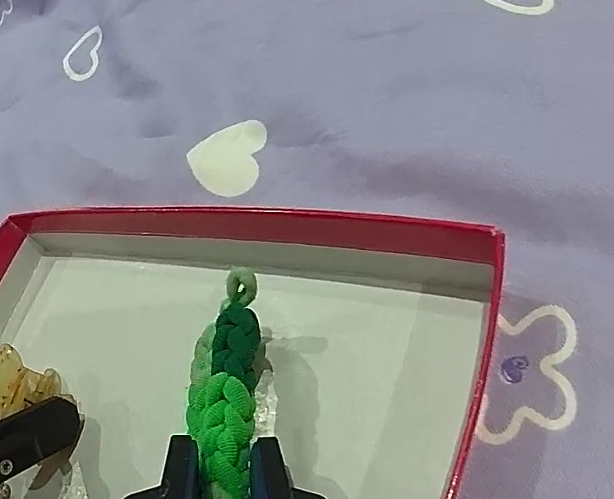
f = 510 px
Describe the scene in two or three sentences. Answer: A shallow box with a white interior and red outer edges sits on a purple fabric printed with pale hearts and a flower outline. Inside it, braided green stretchy bands stand between the dark gripper fingers at the bottom of the view. A black object and a translucent yellowish item are at the left edge.
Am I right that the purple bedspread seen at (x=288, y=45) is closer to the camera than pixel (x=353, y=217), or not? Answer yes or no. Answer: no
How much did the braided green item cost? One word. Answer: Unknown
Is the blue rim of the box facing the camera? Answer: The box's rim is red, not blue.
